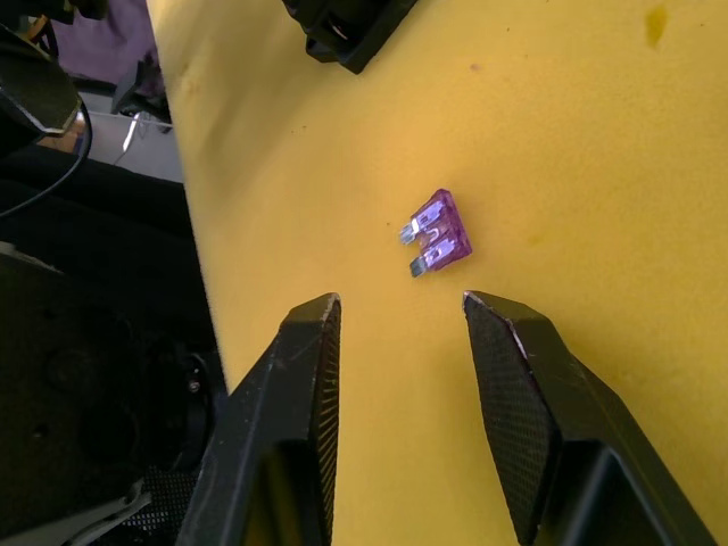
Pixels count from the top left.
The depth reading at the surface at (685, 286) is 3.1 in.
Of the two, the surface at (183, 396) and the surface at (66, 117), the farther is the surface at (183, 396).
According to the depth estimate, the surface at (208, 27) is 10.5 in from the camera.
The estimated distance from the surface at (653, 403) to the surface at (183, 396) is 9.7 in.
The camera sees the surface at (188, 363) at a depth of 11.0 in.
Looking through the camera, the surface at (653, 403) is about 3.1 in away.
